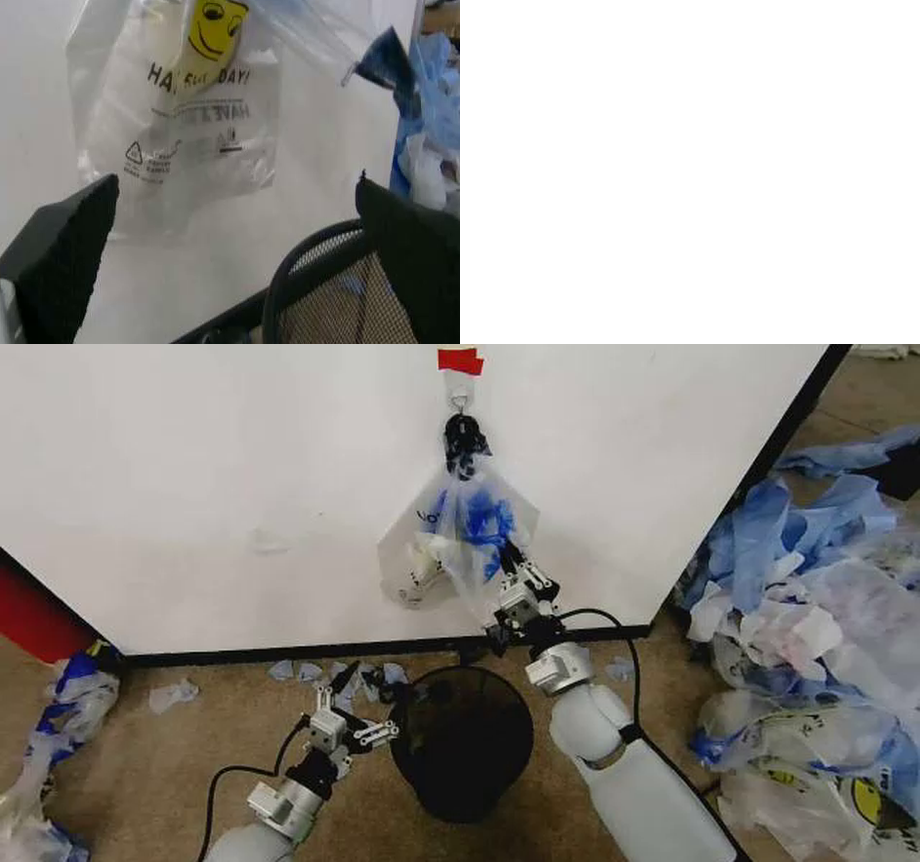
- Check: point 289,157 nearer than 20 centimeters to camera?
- No.
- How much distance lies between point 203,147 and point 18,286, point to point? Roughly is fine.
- 35 centimeters.
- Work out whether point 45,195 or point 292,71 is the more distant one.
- Point 292,71.
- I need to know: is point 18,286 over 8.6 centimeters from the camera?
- No.
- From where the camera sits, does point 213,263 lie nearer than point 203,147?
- No.
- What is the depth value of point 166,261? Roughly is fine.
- 42 centimeters.
